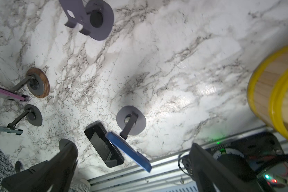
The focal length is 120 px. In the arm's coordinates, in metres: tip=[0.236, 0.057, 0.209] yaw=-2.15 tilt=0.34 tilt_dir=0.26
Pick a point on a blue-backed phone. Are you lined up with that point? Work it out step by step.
Blue-backed phone: pixel (128, 151)
Going straight down, the gripper lands at: (156, 87)
Error right in the image ~ -0.015 m
Error up in the image ~ -0.031 m
Image right, in the arm's axes = (cos(yaw), sin(yaw)) = (cos(-2.15), sin(-2.15)) = (-0.547, -0.837)
Image up, in the arm's axes = (-sin(yaw), cos(yaw)) = (0.837, -0.547)
Move = error right * image right + error up * image up = -0.015 * (-0.547, -0.837) + (-0.031) * (0.837, -0.547) = (-0.018, 0.030) m
Target = tip + move = (0.236, 0.057) + (-0.018, 0.030) = (0.218, 0.087) m
Distance to move = sqrt((-0.018)**2 + 0.030**2) = 0.035 m
Lined up (within 0.02 m)? 0.035 >= 0.02, so no
